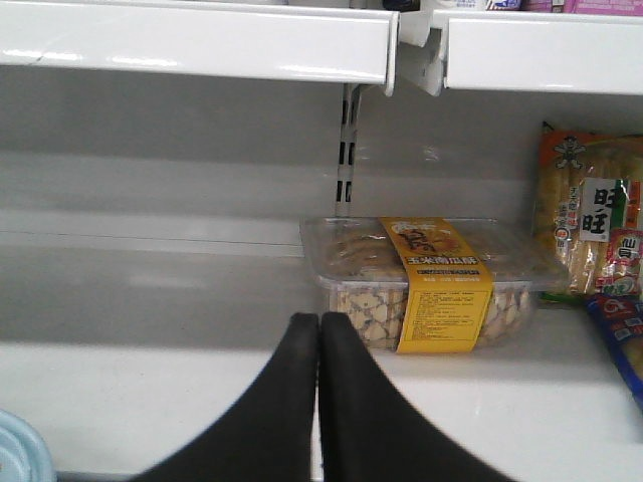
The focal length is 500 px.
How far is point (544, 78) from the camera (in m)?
0.205
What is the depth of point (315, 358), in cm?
9.3
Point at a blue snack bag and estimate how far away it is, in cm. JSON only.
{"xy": [617, 315], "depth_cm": 50.2}
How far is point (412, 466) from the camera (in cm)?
6.1
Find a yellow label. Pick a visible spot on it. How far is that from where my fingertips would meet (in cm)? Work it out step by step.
Where the fingertips would meet: at (320, 346), depth: about 12.0 cm
Yellow label: at (449, 280), depth: about 42.3 cm
Ahead = object depth - fingertip depth = 42.3 - 12.0 = 30.3 cm
Right of the fingertips: about 11.0 cm
Down from the fingertips: about 1.9 cm
Straight-line distance = sqrt(ahead^2 + right^2 + down^2) = sqrt(30.3^2 + 11.0^2 + 1.9^2) = 32.3 cm
